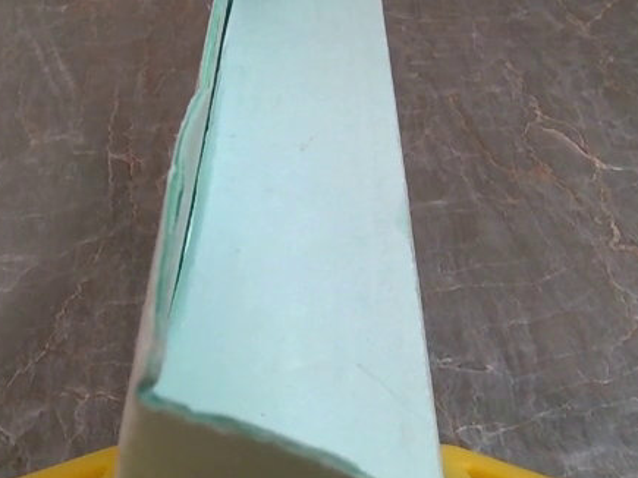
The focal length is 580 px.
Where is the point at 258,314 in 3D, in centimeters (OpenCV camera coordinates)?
(-0.8, 1.1, 8.0)

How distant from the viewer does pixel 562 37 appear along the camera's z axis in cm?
33.9

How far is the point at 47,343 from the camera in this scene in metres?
0.199

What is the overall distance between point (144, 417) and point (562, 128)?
26.5 centimetres

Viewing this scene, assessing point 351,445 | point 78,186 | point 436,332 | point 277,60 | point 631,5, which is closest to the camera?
point 351,445

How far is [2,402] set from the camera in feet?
0.602

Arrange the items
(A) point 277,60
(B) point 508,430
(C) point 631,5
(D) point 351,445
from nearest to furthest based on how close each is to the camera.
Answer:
(D) point 351,445 → (A) point 277,60 → (B) point 508,430 → (C) point 631,5

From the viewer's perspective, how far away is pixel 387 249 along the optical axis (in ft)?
0.298

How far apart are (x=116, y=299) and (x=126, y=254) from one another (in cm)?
2.3

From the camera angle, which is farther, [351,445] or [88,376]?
[88,376]

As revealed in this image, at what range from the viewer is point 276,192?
9.6 centimetres

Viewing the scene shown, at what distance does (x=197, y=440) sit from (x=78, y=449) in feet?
0.434

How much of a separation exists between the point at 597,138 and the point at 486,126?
50mm

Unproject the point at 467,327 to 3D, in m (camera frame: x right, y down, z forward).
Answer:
(0.052, 0.031, 0.206)

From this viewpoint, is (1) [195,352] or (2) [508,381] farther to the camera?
(2) [508,381]

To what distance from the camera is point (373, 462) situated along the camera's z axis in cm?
6.9

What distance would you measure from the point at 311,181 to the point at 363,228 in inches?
0.51

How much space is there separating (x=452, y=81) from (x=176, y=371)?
0.272m

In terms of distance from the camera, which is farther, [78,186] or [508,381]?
[78,186]

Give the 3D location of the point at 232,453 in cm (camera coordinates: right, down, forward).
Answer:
(-1.0, 2.4, 6.4)

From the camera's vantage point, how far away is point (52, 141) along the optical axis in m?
0.277

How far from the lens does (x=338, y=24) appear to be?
13.3 cm

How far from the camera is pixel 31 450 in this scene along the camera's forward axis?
172mm
